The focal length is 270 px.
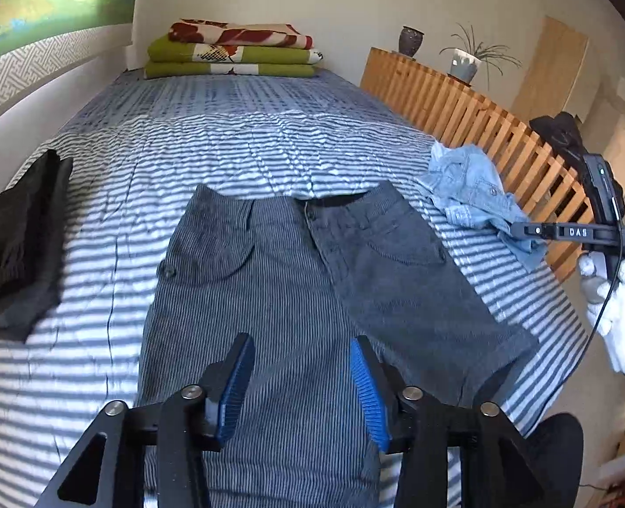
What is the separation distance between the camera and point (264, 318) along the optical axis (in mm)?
285

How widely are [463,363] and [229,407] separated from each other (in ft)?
1.072

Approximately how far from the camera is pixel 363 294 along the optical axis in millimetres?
333

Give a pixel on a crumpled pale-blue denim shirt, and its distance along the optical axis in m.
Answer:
(473, 189), 0.561 m

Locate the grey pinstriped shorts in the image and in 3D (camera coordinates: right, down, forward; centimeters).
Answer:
[283, 286], at (-3.4, 3.8, 31.8)

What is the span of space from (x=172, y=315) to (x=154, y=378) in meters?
0.073

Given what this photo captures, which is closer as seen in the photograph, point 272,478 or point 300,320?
point 272,478

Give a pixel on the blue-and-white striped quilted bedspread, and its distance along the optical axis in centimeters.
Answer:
(257, 145), 53.5 centimeters

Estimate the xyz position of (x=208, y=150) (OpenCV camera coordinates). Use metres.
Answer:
(-0.207, -0.212, 0.491)

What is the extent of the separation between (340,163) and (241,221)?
270 mm

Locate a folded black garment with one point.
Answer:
(11, 242)

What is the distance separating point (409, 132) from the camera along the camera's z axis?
0.813 meters

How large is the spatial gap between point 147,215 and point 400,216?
16.38 inches

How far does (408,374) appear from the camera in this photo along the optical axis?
0.891 ft

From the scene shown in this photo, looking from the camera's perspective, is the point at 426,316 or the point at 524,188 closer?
the point at 426,316

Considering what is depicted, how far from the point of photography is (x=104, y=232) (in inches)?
12.35

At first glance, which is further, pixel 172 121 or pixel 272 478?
pixel 172 121

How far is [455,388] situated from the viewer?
267mm

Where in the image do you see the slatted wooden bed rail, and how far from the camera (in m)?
(477, 110), 0.791 m

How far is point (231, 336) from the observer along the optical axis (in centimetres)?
25.9

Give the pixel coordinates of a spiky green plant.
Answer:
[466, 63]

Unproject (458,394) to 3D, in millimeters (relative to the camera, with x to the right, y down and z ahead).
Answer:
(180, 167, 262)

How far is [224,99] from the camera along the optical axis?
0.725 m
